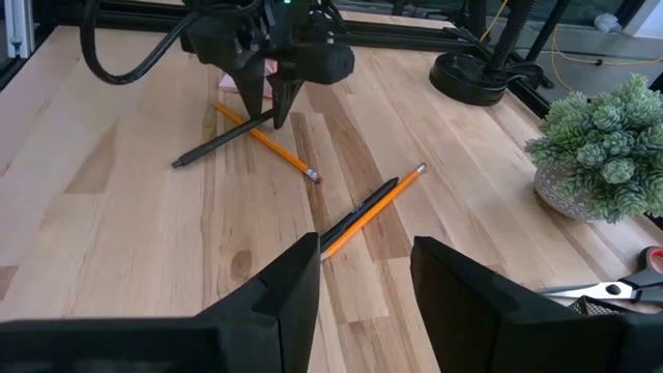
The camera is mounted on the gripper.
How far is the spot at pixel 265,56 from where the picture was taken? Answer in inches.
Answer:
12.4 inches
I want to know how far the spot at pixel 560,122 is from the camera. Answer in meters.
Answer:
0.331 meters
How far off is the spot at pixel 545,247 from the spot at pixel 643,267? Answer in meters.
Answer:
0.097 meters
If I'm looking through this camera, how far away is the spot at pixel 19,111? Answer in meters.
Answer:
0.347 meters
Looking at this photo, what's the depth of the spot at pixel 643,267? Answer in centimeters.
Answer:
33.2 centimeters
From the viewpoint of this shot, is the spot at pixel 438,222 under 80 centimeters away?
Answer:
yes
